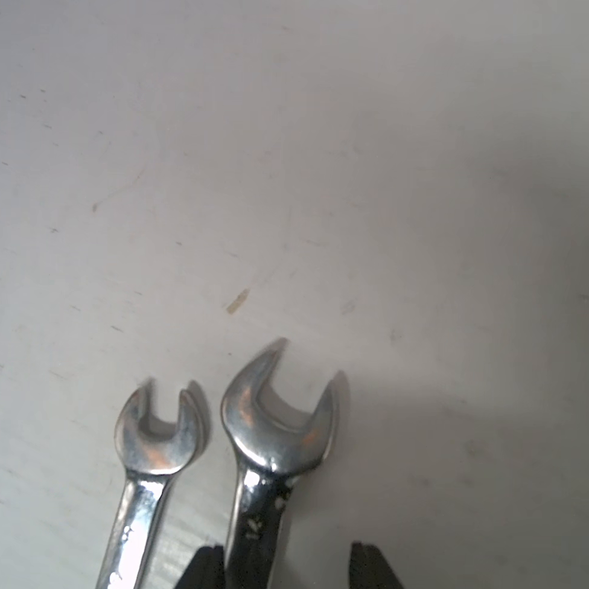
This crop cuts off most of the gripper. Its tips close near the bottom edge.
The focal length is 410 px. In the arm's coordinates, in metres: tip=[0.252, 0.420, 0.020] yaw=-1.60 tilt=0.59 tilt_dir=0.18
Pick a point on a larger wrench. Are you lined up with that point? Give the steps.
Larger wrench: at (281, 427)
Spot straight below the gripper: (286, 554)
Error right in the image ≈ -0.002 m
Error up in the image ≈ 0.029 m
Image right, in the arm's axes = (cos(yaw), sin(yaw)) = (cos(-1.60), sin(-1.60)) = (-0.029, -1.000)
Image up, in the arm's axes = (-sin(yaw), cos(yaw)) = (1.000, -0.029)
Move = error right · image right + error up · image up = -0.002 · (-0.029, -1.000) + 0.029 · (1.000, -0.029) = (0.029, 0.001) m
Goal = tip + move = (0.252, 0.420) + (0.029, 0.001) = (0.281, 0.421) m
Distance to move = √(0.029² + 0.001²) = 0.029 m
Lined up (within 0.02 m)? 0.029 ≥ 0.02, so no
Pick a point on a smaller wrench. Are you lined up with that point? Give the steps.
Smaller wrench: at (162, 444)
Spot straight below the gripper: (286, 554)
Error right in the image ≈ -0.033 m
Error up in the image ≈ 0.025 m
Image right, in the arm's axes = (cos(yaw), sin(yaw)) = (cos(-1.60), sin(-1.60)) = (-0.029, -1.000)
Image up, in the arm's axes = (-sin(yaw), cos(yaw)) = (1.000, -0.029)
Move = error right · image right + error up · image up = -0.033 · (-0.029, -1.000) + 0.025 · (1.000, -0.029) = (0.026, 0.032) m
Goal = tip + move = (0.252, 0.420) + (0.026, 0.032) = (0.278, 0.452) m
Distance to move = √(0.026² + 0.032²) = 0.041 m
Lined up (within 0.02 m)? 0.041 ≥ 0.02, so no
